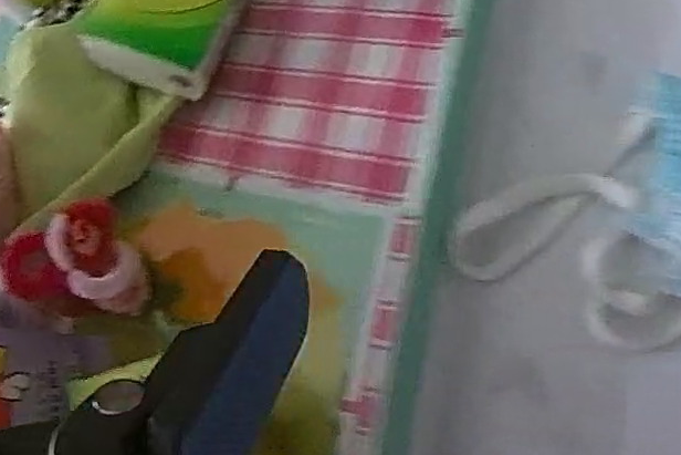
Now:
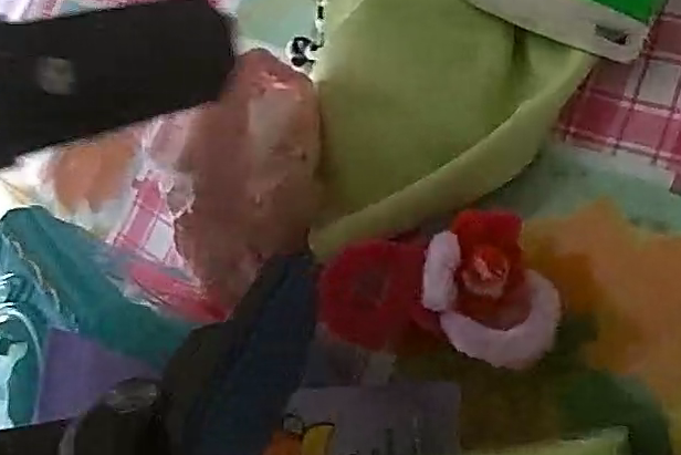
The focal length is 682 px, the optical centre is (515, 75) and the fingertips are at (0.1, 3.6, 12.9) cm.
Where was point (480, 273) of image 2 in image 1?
[76, 236]
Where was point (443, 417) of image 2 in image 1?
[96, 357]
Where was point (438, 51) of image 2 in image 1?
[77, 101]
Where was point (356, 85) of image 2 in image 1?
[28, 129]
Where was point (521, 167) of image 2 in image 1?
[133, 179]
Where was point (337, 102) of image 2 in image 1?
[19, 141]
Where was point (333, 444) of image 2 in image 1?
[9, 362]
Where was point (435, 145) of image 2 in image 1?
[75, 166]
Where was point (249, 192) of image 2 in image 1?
out of view
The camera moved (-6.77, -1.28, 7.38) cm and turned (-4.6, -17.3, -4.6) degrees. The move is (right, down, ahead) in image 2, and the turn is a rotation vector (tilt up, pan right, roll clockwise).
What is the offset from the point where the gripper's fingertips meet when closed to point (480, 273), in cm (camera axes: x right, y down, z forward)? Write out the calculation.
Same point in image 1: (76, 236)
Lens distortion: too large to triangulate
Depth ≈ 12.4 cm
Right of the camera = (x - centre x) × depth / focal length = (480 - 515) × 12.4 / 682 = -0.6 cm
Down from the camera = (y - centre y) × depth / focal length = (273 - 75) × 12.4 / 682 = 3.6 cm
From the fingertips = (right, down, depth) - fingertips = (-0.6, 3.6, 12.4) - (0.1, 3.6, 12.9) = (-0.7, 0.0, -0.5) cm
Would closing now pinch that exact spot? yes
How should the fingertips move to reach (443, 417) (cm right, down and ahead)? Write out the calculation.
Same point in image 1: (96, 357)
Lens distortion: too large to triangulate
Depth ≈ 14.8 cm
Right of the camera ≈ -1.7 cm
Down from the camera ≈ 8.2 cm
From the fingertips = (right, down, depth) - fingertips = (-1.7, 8.2, 14.8) - (0.1, 3.6, 12.9) = (-1.8, 4.6, 1.9) cm
Would closing now pinch that exact spot? no
